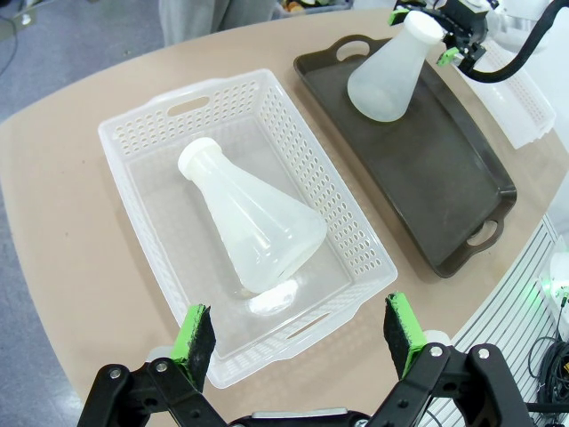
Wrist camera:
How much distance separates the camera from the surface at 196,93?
33.3 cm
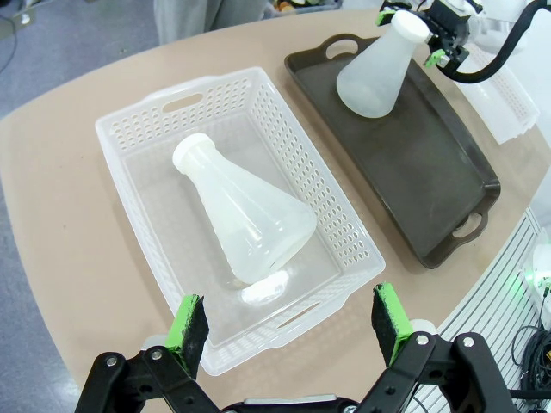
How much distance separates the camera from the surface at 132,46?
144.0 cm
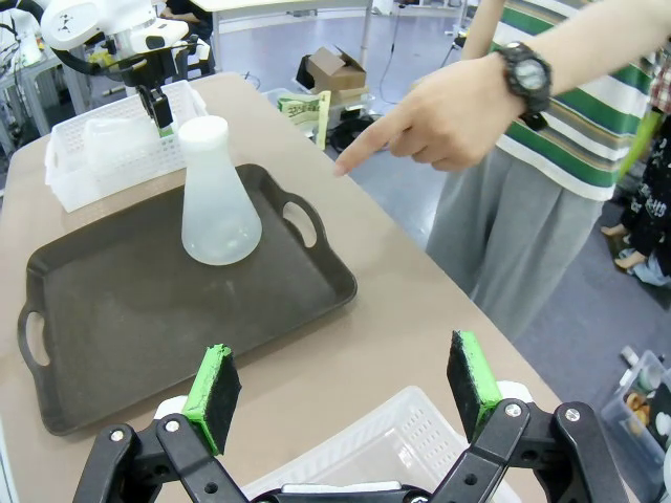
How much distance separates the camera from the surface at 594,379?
129.4 cm
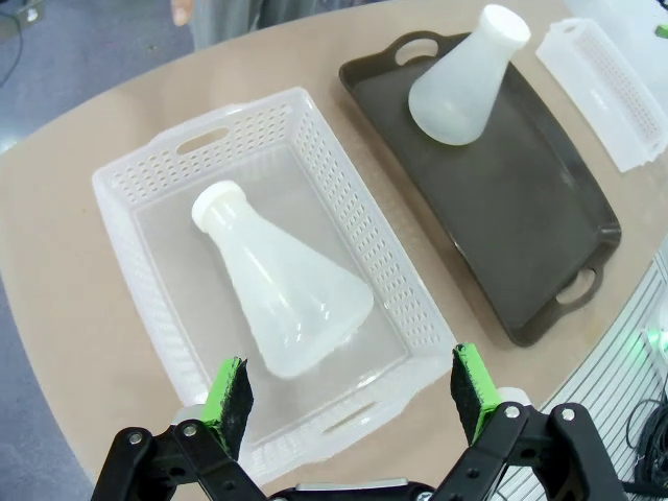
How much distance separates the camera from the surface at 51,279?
31.6 cm
